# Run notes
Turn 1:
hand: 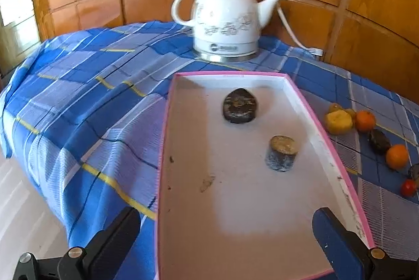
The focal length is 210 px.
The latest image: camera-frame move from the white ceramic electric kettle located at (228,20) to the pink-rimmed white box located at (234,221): 0 centimeters to the right, 31 centimeters down and 16 centimeters back
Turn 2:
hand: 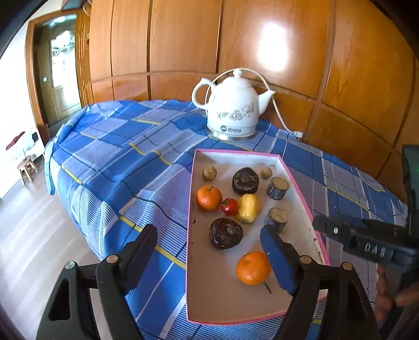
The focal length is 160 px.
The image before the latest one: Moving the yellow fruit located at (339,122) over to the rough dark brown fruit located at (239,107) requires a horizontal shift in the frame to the left.
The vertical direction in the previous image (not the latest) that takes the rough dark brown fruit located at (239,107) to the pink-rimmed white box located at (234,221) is down.
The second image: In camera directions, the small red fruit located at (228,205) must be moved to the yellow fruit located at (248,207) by 3 centimeters to the right, 0 centimeters down and 1 centimeter back.
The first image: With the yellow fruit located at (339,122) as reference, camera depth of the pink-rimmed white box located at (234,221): closer.
